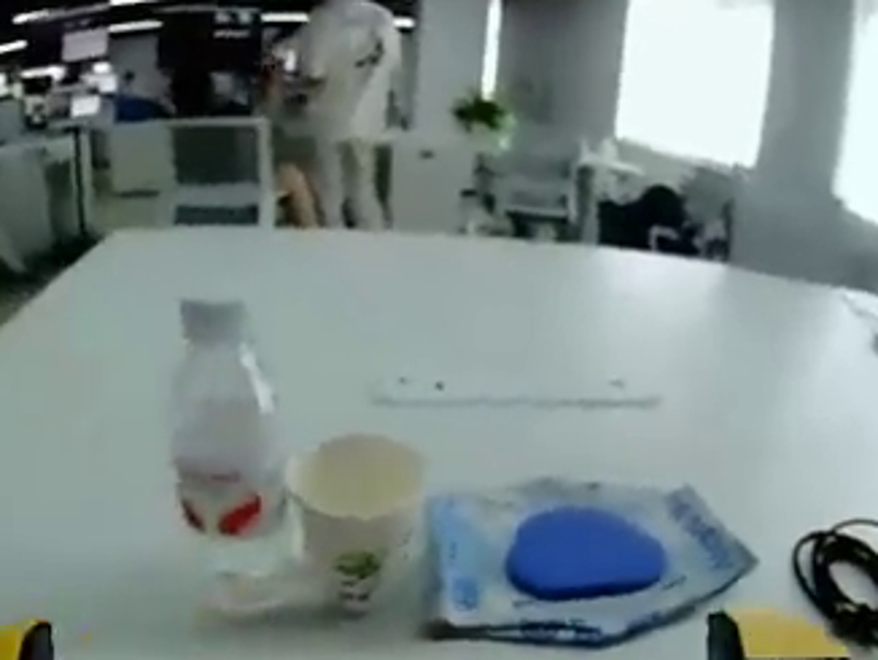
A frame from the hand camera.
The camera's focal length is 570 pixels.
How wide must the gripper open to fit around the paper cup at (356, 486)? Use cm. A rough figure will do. About 6 centimeters across.
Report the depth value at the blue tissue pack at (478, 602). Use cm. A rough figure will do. 30 centimeters or so.
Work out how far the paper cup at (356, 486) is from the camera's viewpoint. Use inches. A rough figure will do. Approximately 11 inches.
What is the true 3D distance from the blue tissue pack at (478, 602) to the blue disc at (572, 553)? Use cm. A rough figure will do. Approximately 7 centimeters.
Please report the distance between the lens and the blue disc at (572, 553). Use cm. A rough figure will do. About 33 centimeters from the camera.
